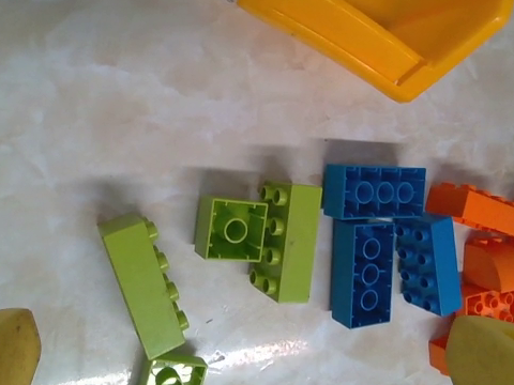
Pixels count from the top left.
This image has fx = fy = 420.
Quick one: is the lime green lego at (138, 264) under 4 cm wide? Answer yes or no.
Yes
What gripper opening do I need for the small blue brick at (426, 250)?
3.6 cm
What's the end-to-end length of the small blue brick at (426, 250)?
6.1 cm
